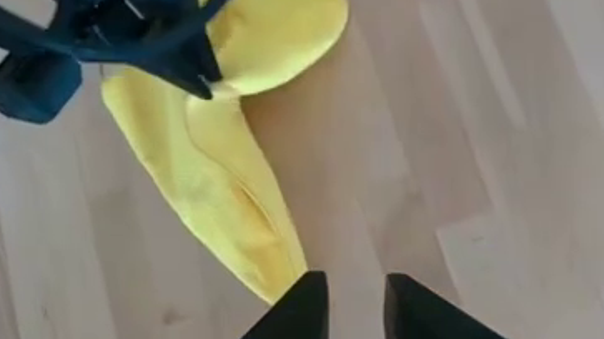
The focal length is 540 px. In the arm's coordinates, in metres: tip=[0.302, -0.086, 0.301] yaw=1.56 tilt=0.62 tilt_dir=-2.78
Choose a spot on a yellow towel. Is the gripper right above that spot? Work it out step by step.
Yellow towel: at (275, 29)
Where the gripper would land: (424, 321)
Error right in the picture: about -0.106 m
Error up in the picture: about 0.230 m
Picture right, in the arm's axes = (cos(yaw), sin(yaw)) = (cos(1.56), sin(1.56)) = (0.011, 1.000)
Picture up, in the arm's axes = (-sin(yaw), cos(yaw)) = (-1.000, 0.011)
Move = error right * picture right + error up * picture up = -0.106 * (0.011, 1.000) + 0.230 * (-1.000, 0.011) = (-0.231, -0.103) m
New position = tip + move = (0.302, -0.086) + (-0.231, -0.103) = (0.071, -0.189) m
Distance to move = sqrt((-0.231)^2 + (-0.103)^2) = 0.253 m
Lined up (within 0.02 m)? 0.253 >= 0.02, so no
